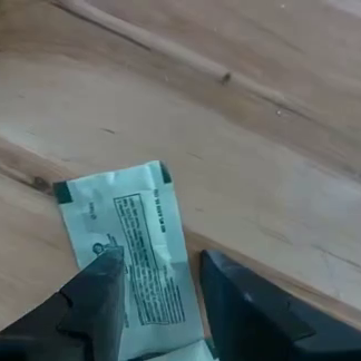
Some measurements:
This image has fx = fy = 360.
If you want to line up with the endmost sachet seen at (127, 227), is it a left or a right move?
Left
